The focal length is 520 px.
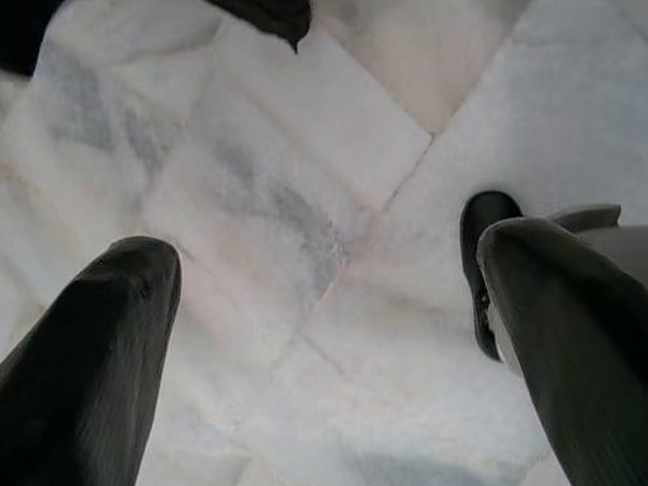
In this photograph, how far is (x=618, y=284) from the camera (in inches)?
2.94

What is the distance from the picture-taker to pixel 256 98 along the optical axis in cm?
62.3

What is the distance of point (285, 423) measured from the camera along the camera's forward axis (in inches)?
27.59

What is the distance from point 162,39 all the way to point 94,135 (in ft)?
0.556

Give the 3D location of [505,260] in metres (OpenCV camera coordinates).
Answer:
(0.033, 0.003, 0.096)

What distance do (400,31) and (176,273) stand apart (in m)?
0.548

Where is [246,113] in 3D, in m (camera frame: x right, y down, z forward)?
(-0.096, -0.160, 0.629)

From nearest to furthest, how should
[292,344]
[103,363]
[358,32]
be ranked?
[103,363] < [358,32] < [292,344]

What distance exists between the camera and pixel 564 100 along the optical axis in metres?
0.556

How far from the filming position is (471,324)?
0.622 meters

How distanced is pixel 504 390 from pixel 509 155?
27.5cm

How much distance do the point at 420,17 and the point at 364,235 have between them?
0.839ft

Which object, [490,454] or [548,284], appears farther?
[490,454]

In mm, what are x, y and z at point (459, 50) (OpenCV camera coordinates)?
(150, -214, 569)

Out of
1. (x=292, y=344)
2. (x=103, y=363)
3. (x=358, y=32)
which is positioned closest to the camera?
(x=103, y=363)

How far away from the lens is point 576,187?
56.8cm

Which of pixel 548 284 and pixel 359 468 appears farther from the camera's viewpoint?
pixel 359 468

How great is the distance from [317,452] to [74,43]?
2.110 ft

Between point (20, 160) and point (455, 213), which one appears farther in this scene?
point (20, 160)

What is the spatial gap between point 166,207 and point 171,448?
1.182ft

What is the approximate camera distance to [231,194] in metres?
0.652

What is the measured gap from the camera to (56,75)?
0.699 meters

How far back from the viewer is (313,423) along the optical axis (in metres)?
0.688
